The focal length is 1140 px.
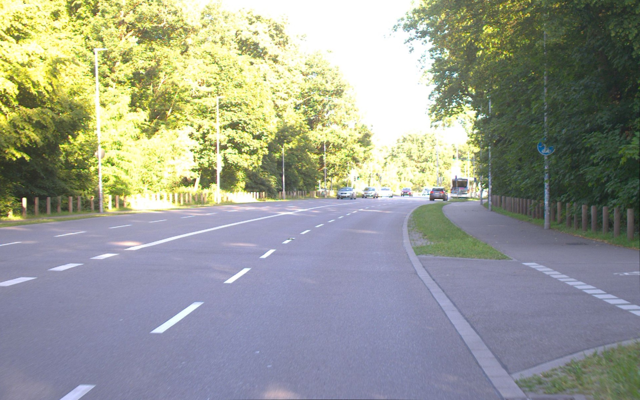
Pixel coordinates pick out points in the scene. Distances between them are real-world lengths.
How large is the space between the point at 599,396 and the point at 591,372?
95 cm

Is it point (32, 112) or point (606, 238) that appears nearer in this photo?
point (606, 238)

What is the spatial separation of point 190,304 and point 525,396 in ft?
21.5

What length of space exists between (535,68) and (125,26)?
124ft

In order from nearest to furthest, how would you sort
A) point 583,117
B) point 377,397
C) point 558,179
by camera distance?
1. point 377,397
2. point 583,117
3. point 558,179

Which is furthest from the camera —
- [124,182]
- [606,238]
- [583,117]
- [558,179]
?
[124,182]

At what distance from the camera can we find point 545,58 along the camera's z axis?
3688cm

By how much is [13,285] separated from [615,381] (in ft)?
32.1

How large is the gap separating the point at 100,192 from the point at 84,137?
669 cm

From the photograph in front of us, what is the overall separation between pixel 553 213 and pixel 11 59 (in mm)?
21603

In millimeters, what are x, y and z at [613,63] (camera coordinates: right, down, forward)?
(8759, -3878, 33786)

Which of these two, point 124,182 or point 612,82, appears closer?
point 612,82

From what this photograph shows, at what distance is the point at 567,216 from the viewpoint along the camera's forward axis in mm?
40178

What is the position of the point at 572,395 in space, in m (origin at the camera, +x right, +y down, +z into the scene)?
(1.89, 1.47, 8.45)

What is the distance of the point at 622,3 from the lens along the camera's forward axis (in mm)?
28731

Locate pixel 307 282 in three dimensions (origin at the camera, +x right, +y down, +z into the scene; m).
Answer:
(-0.16, 1.33, 17.64)

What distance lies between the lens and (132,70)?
7591 centimetres

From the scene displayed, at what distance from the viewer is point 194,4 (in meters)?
73.9

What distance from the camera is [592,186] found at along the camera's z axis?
36098 millimetres

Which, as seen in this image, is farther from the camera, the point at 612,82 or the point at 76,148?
the point at 76,148

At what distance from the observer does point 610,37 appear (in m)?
32.3

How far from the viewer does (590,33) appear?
32.3 m

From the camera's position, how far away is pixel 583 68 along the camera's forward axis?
32.9 m
